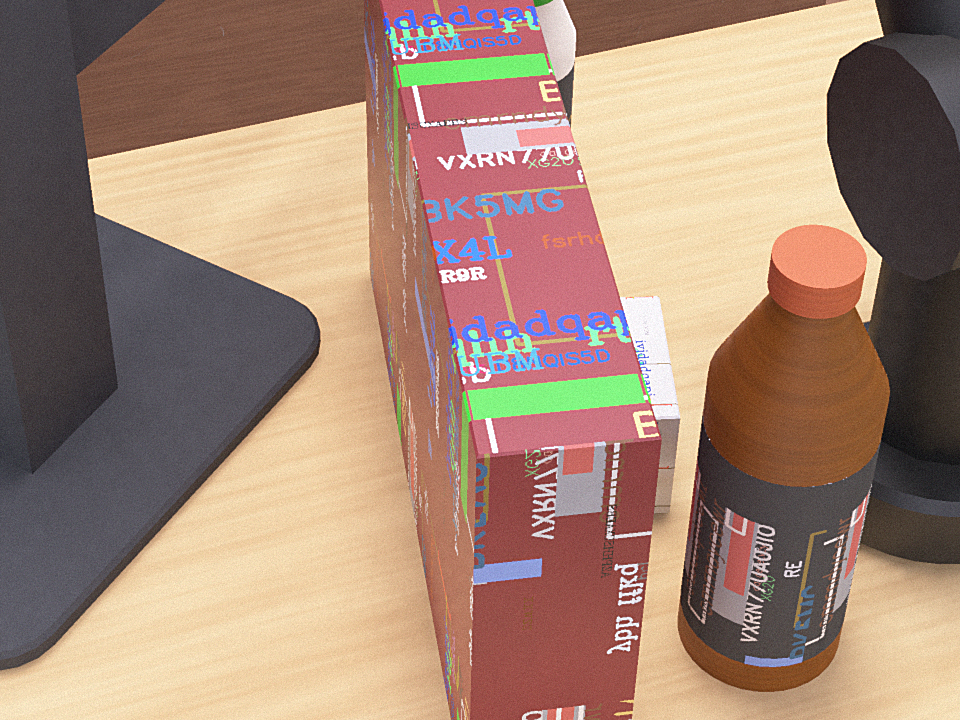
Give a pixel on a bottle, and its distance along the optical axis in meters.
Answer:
(784, 471), 0.745 meters

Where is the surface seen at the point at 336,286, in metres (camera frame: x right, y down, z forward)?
(-0.061, -0.031, 0.977)

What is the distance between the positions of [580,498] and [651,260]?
326 millimetres

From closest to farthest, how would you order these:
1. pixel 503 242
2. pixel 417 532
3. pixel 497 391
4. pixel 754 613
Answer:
pixel 497 391, pixel 503 242, pixel 754 613, pixel 417 532

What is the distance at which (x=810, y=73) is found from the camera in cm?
108.9

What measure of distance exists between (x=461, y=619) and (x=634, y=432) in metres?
0.112

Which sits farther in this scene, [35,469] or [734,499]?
[35,469]

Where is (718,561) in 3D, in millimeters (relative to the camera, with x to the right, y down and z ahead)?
(83, 70, 791)

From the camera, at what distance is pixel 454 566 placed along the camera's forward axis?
29.60 inches

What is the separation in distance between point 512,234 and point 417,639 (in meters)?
0.185

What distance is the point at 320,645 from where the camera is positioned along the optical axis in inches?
33.04

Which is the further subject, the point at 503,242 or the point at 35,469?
the point at 35,469

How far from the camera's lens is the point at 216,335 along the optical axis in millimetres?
940

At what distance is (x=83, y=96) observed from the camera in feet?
4.605

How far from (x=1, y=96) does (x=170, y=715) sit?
22.6 centimetres

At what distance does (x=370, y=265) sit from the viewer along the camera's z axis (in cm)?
97.5

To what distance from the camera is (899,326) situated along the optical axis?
0.831 metres

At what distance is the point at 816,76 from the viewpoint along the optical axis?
1.088 meters
